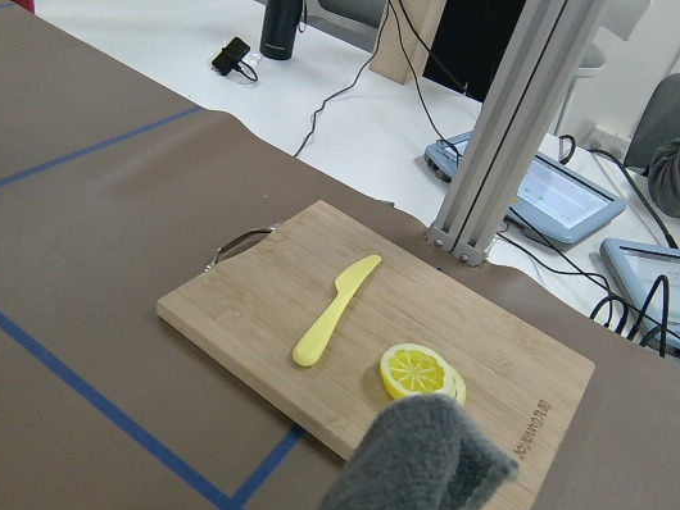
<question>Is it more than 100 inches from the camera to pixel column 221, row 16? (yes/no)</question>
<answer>no</answer>
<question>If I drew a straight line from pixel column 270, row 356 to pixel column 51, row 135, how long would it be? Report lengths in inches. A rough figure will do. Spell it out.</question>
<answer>sixteen inches</answer>
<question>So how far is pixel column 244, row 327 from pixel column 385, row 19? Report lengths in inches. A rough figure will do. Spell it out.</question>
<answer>thirty-seven inches</answer>
